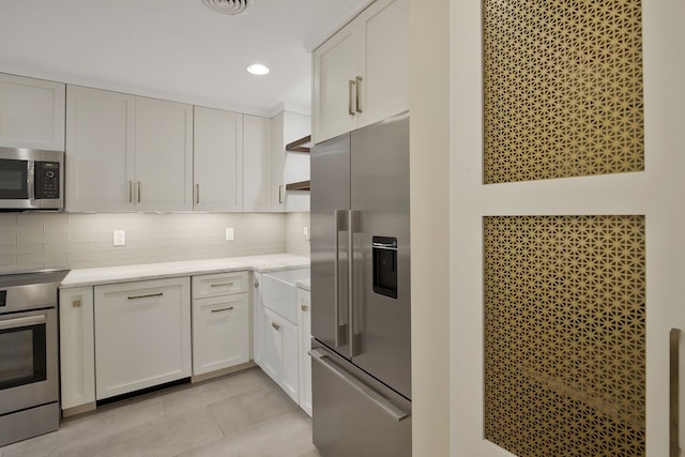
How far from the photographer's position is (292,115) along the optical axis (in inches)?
124

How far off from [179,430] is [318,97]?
2.17 metres

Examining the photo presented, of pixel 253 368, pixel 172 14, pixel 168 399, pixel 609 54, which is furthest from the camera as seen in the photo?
pixel 253 368

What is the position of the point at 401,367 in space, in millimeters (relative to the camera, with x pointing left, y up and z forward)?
(-223, -521, 1299)

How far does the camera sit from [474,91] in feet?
2.50

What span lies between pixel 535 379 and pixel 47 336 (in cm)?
270

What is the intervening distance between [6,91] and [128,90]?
708 mm

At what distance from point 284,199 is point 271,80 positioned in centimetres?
101

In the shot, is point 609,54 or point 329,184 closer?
point 609,54

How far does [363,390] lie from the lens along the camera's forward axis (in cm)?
146

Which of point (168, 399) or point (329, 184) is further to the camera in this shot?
point (168, 399)

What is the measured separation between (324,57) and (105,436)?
258 centimetres

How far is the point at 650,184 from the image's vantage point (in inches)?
20.3

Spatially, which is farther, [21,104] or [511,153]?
[21,104]

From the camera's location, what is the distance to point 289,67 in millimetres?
2393

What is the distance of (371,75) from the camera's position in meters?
1.53

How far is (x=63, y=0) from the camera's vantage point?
163cm

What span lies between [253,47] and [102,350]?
7.33ft

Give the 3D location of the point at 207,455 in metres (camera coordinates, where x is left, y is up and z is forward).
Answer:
(0.75, -1.26, 1.92)

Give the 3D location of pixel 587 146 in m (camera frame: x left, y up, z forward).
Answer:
(-0.43, 0.14, 0.61)

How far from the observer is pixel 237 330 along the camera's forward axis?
2.89 m

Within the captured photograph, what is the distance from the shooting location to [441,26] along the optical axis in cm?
86

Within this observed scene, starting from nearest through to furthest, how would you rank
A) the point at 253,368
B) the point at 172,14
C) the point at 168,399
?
the point at 172,14 < the point at 168,399 < the point at 253,368
